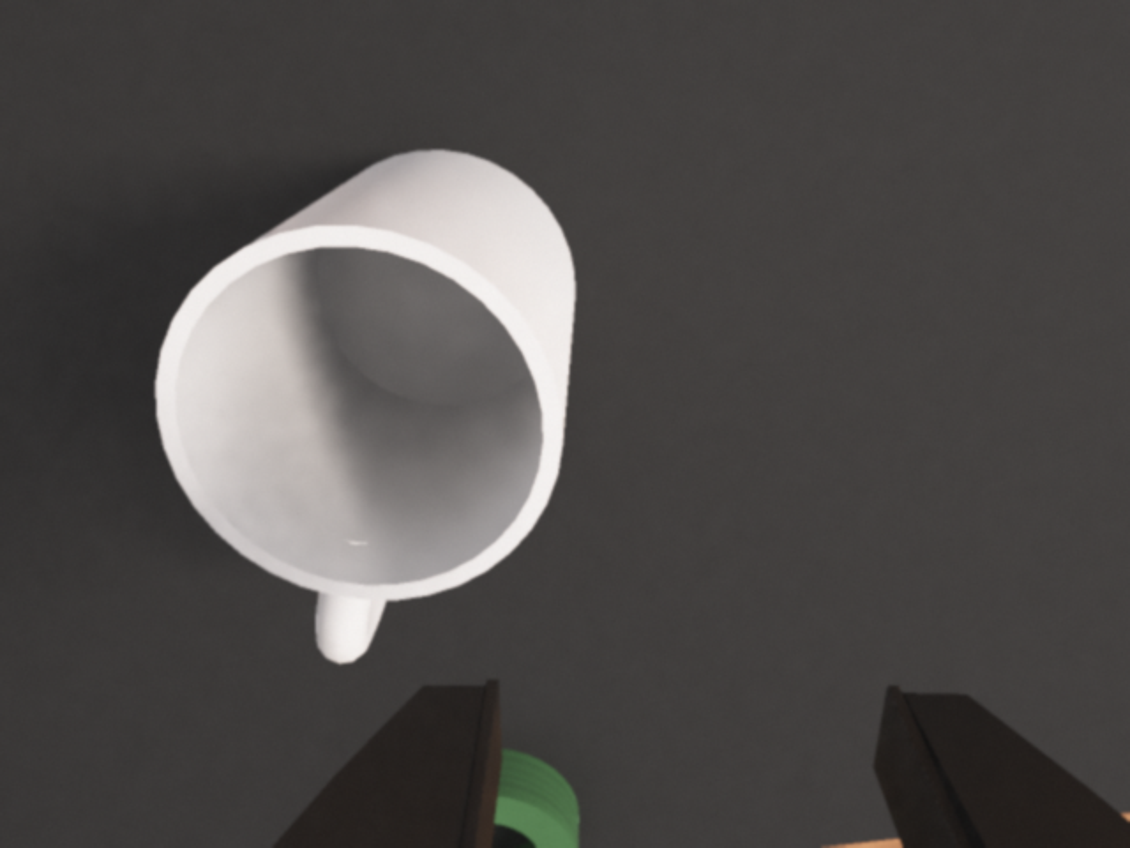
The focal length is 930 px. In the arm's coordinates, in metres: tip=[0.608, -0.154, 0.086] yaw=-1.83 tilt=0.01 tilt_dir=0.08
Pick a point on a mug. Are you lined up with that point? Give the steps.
Mug: pixel (378, 386)
Going straight down, the gripper lands at: (634, 305)
Error right in the picture ≈ -0.064 m
Error up in the picture ≈ -0.020 m
Picture right, in the arm's axes = (cos(yaw), sin(yaw)) = (cos(-1.83), sin(-1.83)) = (-0.256, -0.967)
Picture up, in the arm's axes = (-sin(yaw), cos(yaw)) = (0.967, -0.256)
Move = error right * picture right + error up * picture up = -0.064 * (-0.256, -0.967) + (-0.020) * (0.967, -0.256) = (-0.003, 0.067) m
Goal = tip + move = (0.608, -0.154) + (-0.003, 0.067) = (0.605, -0.087) m
Distance to move = sqrt((-0.003)^2 + 0.067^2) = 0.067 m
Lined up (within 0.02 m)? 0.067 >= 0.02, so no
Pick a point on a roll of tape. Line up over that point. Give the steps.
Roll of tape: pixel (537, 802)
Going straight down, the gripper lands at: (634, 305)
Error right in the picture ≈ -0.025 m
Error up in the picture ≈ -0.145 m
Picture right, in the arm's axes = (cos(yaw), sin(yaw)) = (cos(-1.83), sin(-1.83)) = (-0.256, -0.967)
Picture up, in the arm's axes = (-sin(yaw), cos(yaw)) = (0.967, -0.256)
Move = error right * picture right + error up * picture up = -0.025 * (-0.256, -0.967) + (-0.145) * (0.967, -0.256) = (-0.134, 0.061) m
Goal = tip + move = (0.608, -0.154) + (-0.134, 0.061) = (0.474, -0.093) m
Distance to move = sqrt((-0.134)^2 + 0.061^2) = 0.147 m
Already lined up (within 0.02 m)? 0.147 >= 0.02, so no
